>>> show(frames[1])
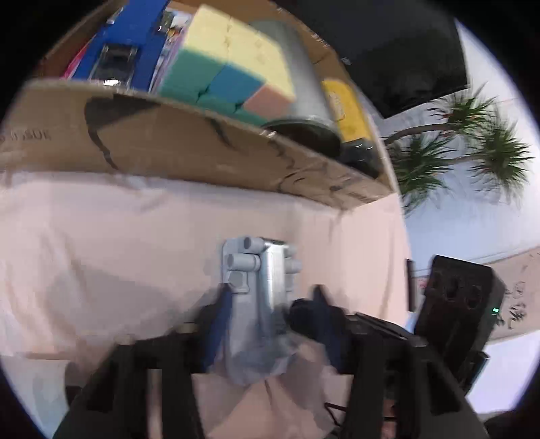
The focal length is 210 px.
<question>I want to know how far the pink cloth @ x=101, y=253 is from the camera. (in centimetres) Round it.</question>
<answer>around 7cm</answer>
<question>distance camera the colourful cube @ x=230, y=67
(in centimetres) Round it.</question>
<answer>around 6cm</answer>
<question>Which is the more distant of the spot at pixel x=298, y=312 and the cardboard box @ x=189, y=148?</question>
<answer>the spot at pixel x=298, y=312</answer>
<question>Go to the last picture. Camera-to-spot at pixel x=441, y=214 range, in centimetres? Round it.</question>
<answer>around 114cm</answer>
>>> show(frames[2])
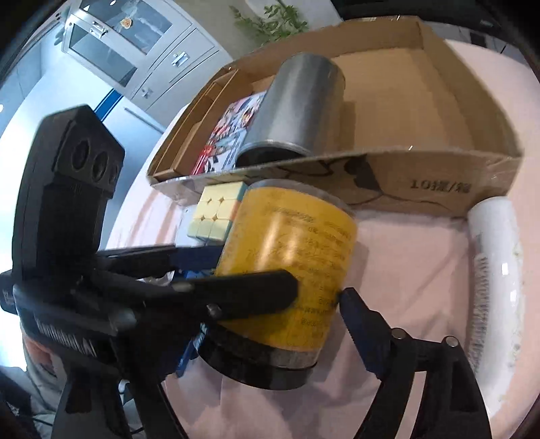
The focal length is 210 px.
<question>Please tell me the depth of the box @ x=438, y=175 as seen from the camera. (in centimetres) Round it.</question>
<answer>around 10cm</answer>
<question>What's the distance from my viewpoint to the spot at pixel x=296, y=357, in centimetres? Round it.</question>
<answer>around 9cm</answer>
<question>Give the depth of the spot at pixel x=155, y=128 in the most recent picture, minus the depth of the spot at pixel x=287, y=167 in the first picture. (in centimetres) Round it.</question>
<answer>126cm</answer>
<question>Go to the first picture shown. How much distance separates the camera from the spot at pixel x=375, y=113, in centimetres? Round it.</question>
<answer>around 100cm</answer>
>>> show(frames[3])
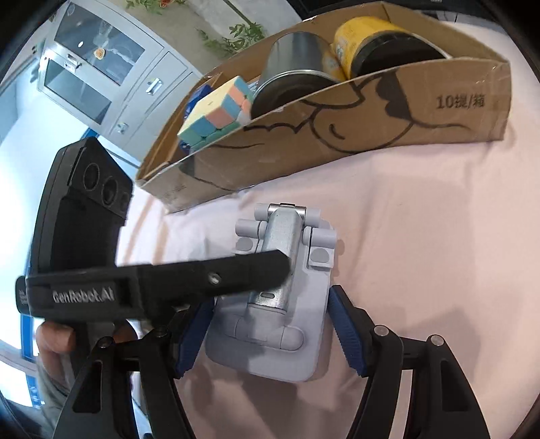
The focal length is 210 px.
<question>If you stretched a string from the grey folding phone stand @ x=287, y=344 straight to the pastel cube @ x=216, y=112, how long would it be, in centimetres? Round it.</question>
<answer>around 18cm</answer>
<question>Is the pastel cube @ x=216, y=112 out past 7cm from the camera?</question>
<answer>yes</answer>
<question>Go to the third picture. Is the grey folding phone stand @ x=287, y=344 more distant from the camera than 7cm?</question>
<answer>yes</answer>
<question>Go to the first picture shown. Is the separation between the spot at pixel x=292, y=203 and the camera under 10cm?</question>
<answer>no</answer>
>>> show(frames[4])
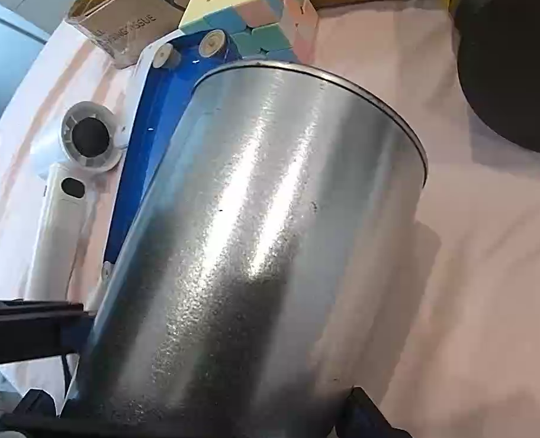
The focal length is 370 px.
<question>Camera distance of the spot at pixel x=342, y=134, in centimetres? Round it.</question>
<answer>around 9cm</answer>
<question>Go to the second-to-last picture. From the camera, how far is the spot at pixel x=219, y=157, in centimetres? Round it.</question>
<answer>around 18cm</answer>
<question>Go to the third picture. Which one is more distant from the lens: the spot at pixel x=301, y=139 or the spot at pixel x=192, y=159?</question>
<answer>the spot at pixel x=192, y=159</answer>
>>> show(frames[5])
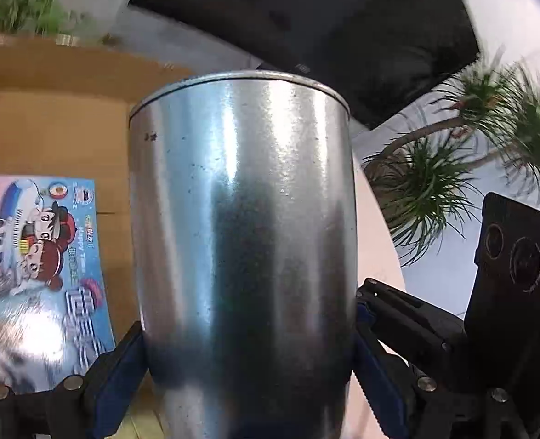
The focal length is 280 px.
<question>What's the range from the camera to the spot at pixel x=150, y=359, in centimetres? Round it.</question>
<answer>around 9cm</answer>
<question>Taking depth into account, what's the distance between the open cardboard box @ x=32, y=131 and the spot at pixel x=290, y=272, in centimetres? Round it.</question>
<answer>around 29cm</answer>
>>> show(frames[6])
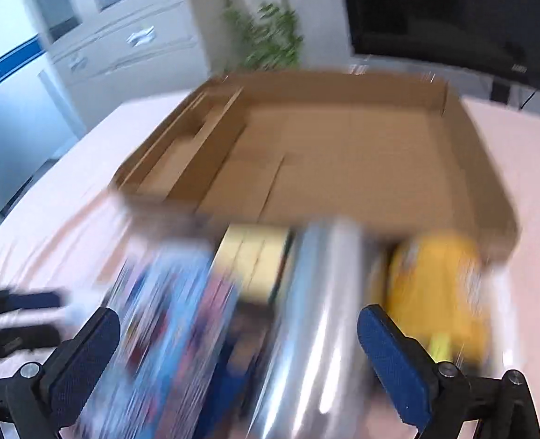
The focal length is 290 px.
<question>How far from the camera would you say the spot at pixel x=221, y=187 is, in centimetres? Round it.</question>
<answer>around 41cm</answer>
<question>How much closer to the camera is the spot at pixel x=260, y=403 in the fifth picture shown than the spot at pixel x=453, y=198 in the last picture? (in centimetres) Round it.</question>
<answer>25cm</answer>
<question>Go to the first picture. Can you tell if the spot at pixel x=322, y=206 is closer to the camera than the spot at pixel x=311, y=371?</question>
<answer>no</answer>
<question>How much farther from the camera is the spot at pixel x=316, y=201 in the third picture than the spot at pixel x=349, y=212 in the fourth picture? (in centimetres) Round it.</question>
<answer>7cm</answer>
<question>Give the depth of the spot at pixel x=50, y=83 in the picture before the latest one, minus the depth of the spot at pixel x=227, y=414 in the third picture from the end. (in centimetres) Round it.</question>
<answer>14cm</answer>
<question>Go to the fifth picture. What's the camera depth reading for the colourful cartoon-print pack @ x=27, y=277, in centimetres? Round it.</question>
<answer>around 13cm</answer>
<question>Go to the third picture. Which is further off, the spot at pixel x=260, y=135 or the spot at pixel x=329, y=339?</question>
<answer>the spot at pixel x=260, y=135</answer>
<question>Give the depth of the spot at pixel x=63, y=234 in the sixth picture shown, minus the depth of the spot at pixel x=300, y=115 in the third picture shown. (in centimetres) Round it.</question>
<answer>30cm</answer>
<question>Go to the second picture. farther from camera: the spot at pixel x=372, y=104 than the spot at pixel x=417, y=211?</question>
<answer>yes</answer>
